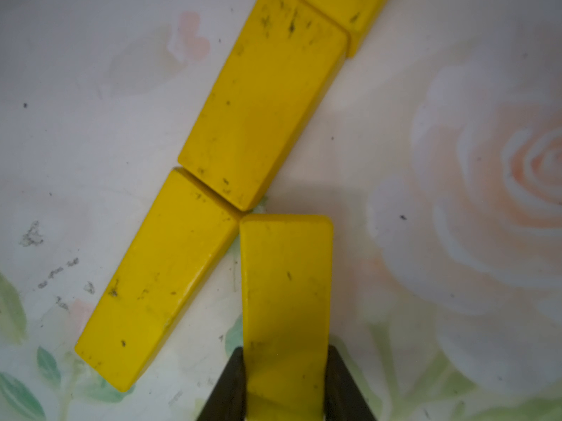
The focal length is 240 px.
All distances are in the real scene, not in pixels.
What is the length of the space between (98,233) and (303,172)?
0.097 meters

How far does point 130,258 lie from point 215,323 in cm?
4.5

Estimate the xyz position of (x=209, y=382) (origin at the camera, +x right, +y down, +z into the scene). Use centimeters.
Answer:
(-3.4, 7.8, 11.2)

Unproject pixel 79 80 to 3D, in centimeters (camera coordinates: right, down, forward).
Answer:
(-8.5, -5.1, 10.4)

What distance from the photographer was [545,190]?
0.081 meters

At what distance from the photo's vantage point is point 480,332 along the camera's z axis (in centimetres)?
8.9

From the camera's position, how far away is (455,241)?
87mm

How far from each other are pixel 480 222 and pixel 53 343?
20.6 cm

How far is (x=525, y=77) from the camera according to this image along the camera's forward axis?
0.257 ft

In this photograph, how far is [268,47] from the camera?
78mm

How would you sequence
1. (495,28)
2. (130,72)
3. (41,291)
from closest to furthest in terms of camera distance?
(495,28)
(130,72)
(41,291)

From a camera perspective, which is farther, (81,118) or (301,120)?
(81,118)

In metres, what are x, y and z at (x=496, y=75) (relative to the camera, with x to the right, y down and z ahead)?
(0.072, -0.042, 0.080)

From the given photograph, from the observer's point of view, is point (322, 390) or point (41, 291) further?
point (41, 291)

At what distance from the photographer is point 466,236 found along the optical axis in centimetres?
8.6

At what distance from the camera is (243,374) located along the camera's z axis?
0.081 m

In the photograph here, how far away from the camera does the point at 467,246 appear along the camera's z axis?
0.087m

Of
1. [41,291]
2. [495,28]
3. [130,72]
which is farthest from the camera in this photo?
[41,291]

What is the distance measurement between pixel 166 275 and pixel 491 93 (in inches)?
5.13

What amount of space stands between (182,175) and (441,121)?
9.4 cm

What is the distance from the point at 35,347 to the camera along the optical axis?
0.127m

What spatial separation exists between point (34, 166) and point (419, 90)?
16.5cm
